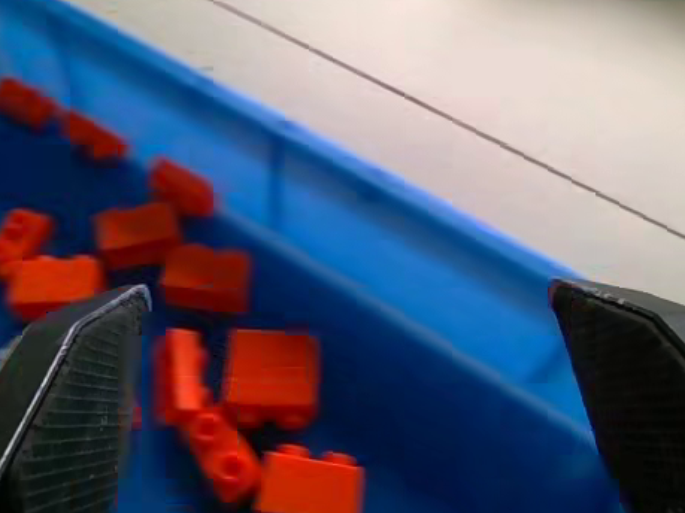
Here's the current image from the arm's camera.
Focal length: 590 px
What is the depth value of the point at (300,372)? approx. 19.4 cm
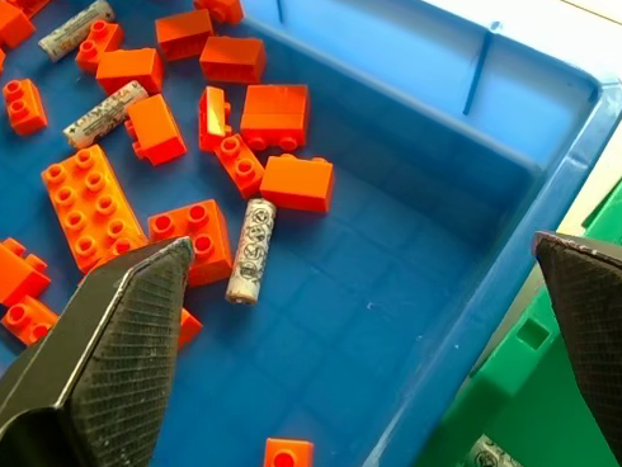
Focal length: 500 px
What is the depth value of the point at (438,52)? approx. 21.3 cm
